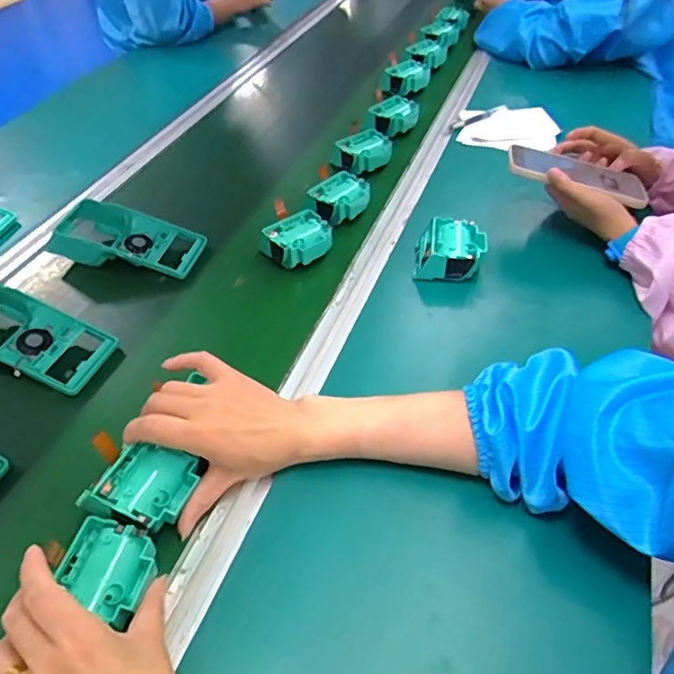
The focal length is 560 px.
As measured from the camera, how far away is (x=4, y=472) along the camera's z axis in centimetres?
50.8

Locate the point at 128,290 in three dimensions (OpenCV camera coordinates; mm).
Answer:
(-262, -58, 706)

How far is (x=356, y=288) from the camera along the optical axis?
26.27 inches

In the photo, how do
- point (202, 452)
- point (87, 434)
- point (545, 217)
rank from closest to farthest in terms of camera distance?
point (202, 452), point (87, 434), point (545, 217)

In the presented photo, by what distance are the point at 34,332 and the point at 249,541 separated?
1.128 feet

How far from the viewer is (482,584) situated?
41.6 cm

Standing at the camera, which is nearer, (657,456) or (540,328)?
(657,456)

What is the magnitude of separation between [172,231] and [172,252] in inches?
1.06

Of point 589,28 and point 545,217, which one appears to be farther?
point 589,28

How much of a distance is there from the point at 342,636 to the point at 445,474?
0.152m

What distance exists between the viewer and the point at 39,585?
0.351 meters

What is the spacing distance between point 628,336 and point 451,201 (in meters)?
0.314

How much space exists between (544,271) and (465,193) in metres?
0.220

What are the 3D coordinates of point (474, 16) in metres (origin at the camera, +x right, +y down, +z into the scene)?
(0.315, -0.731, 1.285)

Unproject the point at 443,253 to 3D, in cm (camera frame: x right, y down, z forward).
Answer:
(12.1, -9.4, 63.8)

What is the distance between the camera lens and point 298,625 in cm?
40.3

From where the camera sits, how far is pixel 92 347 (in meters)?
0.634

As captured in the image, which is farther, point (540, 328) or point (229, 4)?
point (229, 4)

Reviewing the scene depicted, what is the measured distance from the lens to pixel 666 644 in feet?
1.760

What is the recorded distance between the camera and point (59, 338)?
62.3cm

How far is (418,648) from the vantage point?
38.5 centimetres

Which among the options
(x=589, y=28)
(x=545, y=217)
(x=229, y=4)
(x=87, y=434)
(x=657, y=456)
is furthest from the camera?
(x=229, y=4)

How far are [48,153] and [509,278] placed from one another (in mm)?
1774
